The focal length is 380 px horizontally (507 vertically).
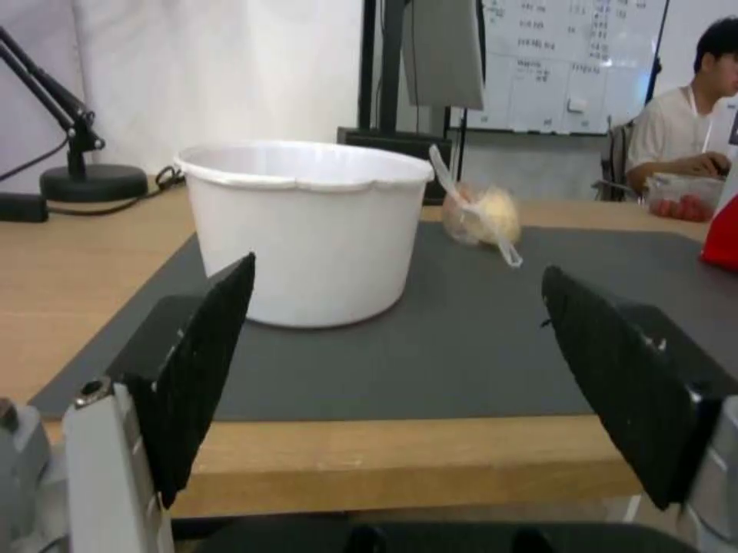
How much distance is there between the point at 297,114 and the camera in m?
0.78

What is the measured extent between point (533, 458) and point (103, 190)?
24.93 inches

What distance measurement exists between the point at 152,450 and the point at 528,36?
128.36 inches

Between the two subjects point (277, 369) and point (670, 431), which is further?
point (277, 369)

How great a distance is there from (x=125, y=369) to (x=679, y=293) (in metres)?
0.53

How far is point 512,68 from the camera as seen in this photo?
9.236 feet

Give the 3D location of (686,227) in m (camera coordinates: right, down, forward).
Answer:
(0.628, -0.074, 0.728)

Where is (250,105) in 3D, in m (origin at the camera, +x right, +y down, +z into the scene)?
(-0.242, -0.267, 0.768)

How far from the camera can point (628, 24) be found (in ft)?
9.25

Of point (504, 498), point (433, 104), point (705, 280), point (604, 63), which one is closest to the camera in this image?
point (504, 498)

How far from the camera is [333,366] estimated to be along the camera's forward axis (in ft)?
0.87

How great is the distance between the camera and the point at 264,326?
0.985 feet

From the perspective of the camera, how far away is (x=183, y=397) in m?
0.09

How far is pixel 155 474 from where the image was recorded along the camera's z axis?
8.1cm

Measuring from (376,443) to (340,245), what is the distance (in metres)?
0.11

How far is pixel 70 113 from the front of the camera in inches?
22.48

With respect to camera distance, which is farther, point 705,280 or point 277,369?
point 705,280

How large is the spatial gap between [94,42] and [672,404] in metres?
0.95

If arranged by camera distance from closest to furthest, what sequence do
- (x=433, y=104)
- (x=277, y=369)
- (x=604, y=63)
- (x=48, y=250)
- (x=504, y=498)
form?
1. (x=504, y=498)
2. (x=277, y=369)
3. (x=48, y=250)
4. (x=433, y=104)
5. (x=604, y=63)

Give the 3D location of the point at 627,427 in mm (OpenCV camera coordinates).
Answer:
(63, 27, 90)

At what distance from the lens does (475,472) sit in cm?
21.3

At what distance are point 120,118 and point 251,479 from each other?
2.560 feet

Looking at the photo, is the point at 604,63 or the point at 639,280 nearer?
the point at 639,280
